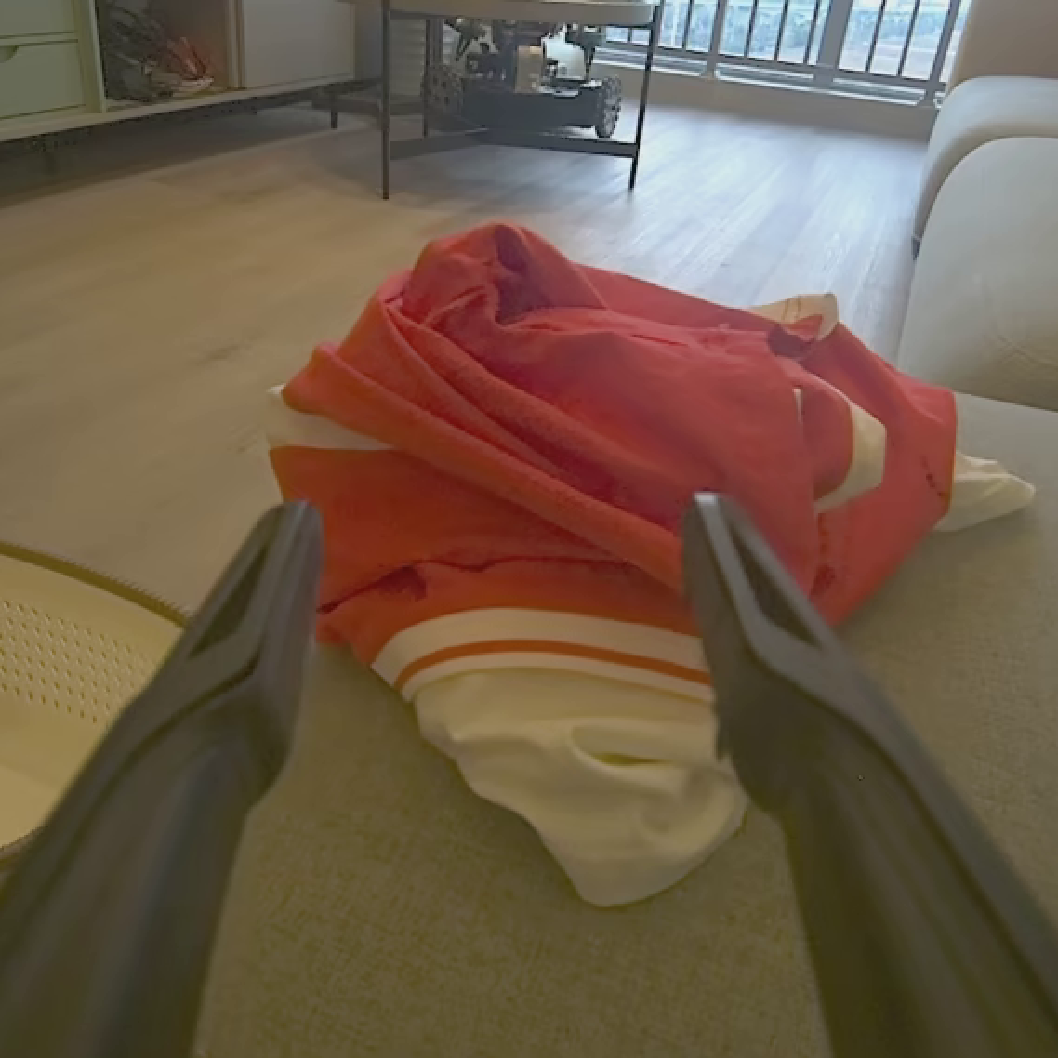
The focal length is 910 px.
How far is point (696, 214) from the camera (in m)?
2.29
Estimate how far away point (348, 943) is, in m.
0.23
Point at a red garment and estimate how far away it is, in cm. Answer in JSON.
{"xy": [540, 393], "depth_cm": 25.9}
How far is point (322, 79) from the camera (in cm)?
271.6
